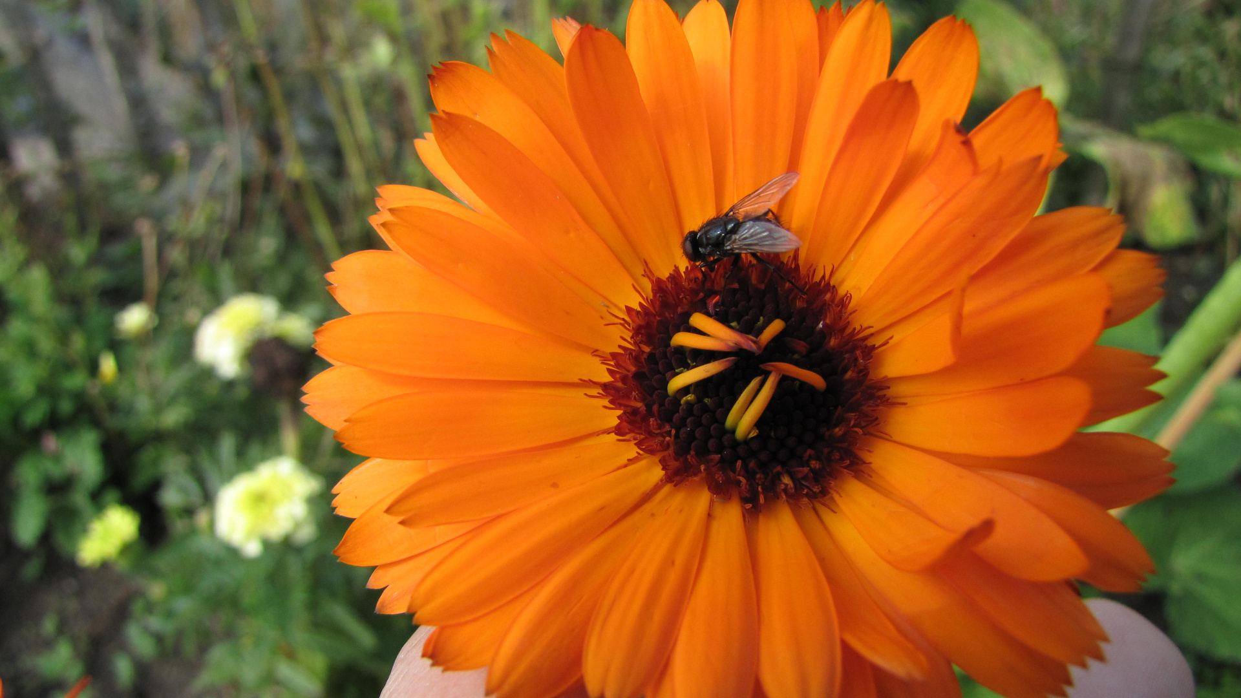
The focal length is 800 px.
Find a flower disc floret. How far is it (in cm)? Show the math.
Position in the image: (744, 381)
Opposite edges: (613, 354), (876, 419)
Size in pixels = √((876 − 613)² + (419 − 354)²) = 271 px
Actual size ≈ 2.1 cm
Distance = focal length × actual size ÷ size in pixels = 800 × 2.1 ÷ 271 = 6.2 cm
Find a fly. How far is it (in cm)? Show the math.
Position in the image: (744, 229)
Opposite edges: (686, 258), (799, 175)
Size in pixels = √((799 − 686)² + (258 − 175)²) = 140 px
Actual size ≈ 1.1 cm
Distance = focal length × actual size ÷ size in pixels = 800 × 1.1 ÷ 140 = 6.3 cm
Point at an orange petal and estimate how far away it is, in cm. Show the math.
Position in the image: (452, 348)
Opposite edges: (315, 333), (601, 365)
Size in pixels = √((601 − 315)² + (365 − 333)²) = 288 px
Actual size ≈ 2.1 cm
Distance = focal length × actual size ÷ size in pixels = 800 × 2.1 ÷ 288 = 5.8 cm
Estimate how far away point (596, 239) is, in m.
0.07
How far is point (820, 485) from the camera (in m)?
0.06
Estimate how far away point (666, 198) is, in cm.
6.6
